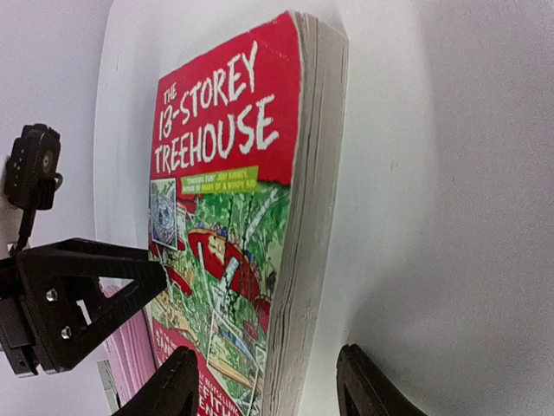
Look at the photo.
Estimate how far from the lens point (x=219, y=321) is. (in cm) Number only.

11.3

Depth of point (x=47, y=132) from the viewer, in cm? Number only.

14.3

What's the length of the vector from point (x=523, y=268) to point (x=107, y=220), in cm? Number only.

42.2

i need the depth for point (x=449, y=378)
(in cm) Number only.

6.6

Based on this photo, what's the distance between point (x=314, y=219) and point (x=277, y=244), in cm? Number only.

1.4

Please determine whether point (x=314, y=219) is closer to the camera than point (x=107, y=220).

yes

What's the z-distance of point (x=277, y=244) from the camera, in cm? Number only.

8.5

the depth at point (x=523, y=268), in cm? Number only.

5.3

